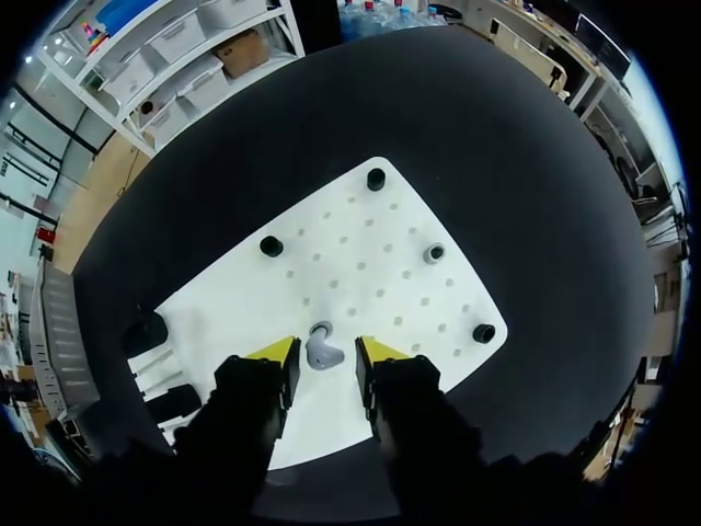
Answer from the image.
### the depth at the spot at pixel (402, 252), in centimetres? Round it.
Around 14 cm.

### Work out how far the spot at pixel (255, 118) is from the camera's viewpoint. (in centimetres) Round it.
Roughly 19 cm from the viewpoint.

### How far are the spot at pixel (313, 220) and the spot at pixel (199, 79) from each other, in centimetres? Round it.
Roughly 138 cm.

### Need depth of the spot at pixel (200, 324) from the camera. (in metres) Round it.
Approximately 0.14 m.

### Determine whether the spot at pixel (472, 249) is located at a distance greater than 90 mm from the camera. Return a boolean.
True

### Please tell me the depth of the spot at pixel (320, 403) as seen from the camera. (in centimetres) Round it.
That's 12 cm.

